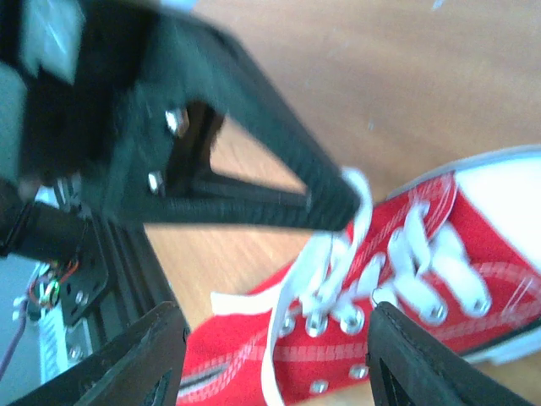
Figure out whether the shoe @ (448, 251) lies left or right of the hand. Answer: Right
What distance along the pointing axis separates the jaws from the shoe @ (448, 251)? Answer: 4.9cm
